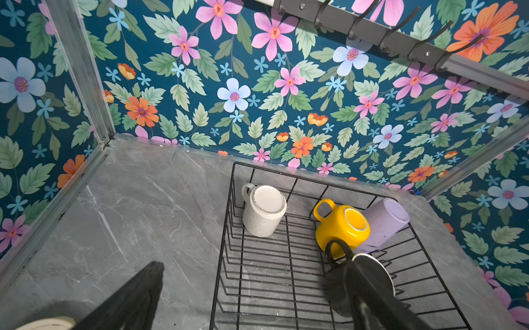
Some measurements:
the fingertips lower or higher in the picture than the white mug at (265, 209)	Lower.
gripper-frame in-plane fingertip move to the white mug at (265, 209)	2.7cm right / 15.1cm down.
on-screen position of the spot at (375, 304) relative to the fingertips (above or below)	Below.
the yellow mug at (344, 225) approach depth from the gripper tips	22.4cm.
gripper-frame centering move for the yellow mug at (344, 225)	19.0cm right / 18.2cm down.
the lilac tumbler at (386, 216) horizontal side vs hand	Right.
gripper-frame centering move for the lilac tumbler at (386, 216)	28.7cm right / 17.6cm down.
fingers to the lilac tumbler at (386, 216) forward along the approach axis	24.2cm.
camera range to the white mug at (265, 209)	37.4cm.
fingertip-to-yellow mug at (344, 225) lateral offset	19.0cm right.
